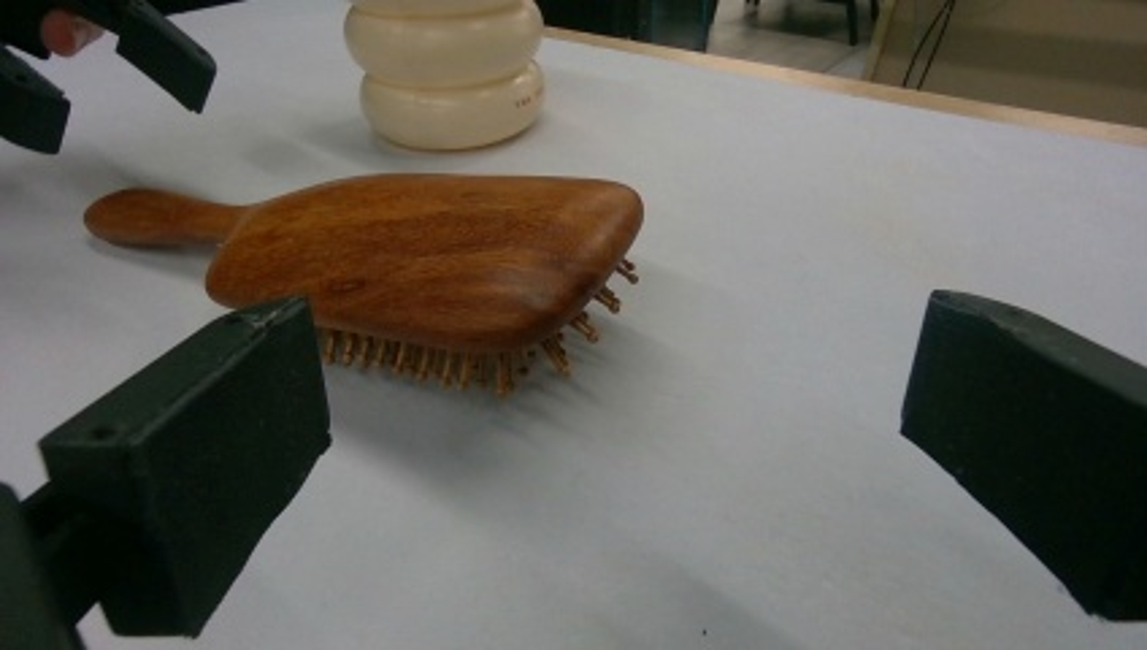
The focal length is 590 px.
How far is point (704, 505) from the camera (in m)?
0.147
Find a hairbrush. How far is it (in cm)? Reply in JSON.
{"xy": [420, 250], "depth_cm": 16.1}
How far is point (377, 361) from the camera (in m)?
0.179
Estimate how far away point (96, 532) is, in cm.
5.6
